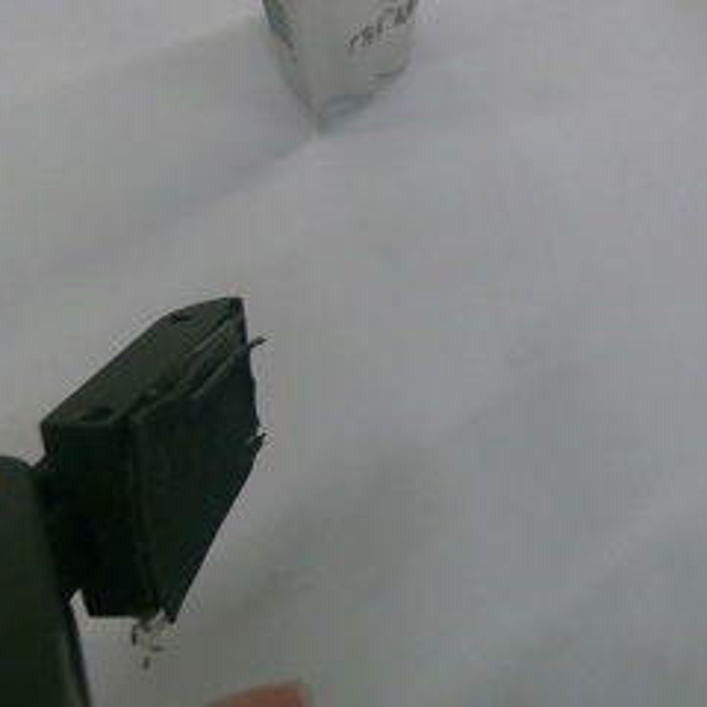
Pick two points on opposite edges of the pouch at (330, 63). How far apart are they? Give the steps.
True size ≈ 4.2 cm
Endpoints: (278, 63), (405, 63)
Size in the image = 405 - 278 = 127 px
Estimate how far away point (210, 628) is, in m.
0.121
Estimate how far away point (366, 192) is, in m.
0.186
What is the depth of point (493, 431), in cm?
15.2
